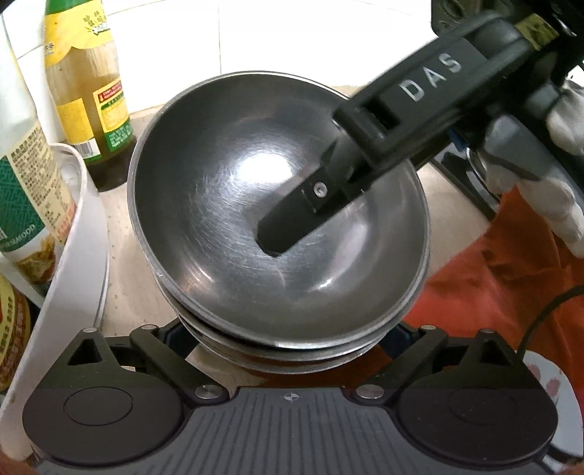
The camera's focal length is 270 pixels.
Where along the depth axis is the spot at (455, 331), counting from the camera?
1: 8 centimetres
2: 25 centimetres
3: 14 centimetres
3
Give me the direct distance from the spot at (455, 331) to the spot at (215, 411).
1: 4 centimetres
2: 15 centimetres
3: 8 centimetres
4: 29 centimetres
2
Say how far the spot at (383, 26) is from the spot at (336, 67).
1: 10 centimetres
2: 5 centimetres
1
